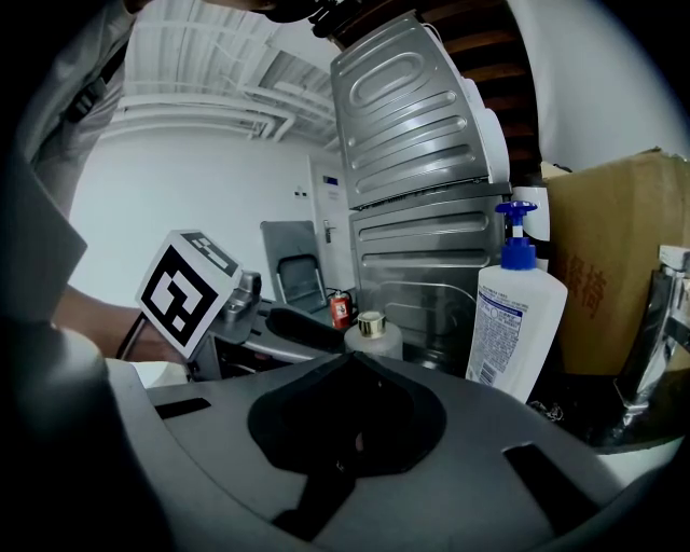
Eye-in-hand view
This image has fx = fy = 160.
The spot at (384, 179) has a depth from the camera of 0.46 m.
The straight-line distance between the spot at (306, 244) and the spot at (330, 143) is 1.64 m.
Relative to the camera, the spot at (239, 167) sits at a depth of 1.37 m.
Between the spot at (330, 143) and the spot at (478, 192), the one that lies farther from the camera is the spot at (330, 143).
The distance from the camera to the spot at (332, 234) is 2.33 m.
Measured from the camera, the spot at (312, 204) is 2.06 m away.
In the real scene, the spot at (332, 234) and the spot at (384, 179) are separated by 1.93 m, point to point.
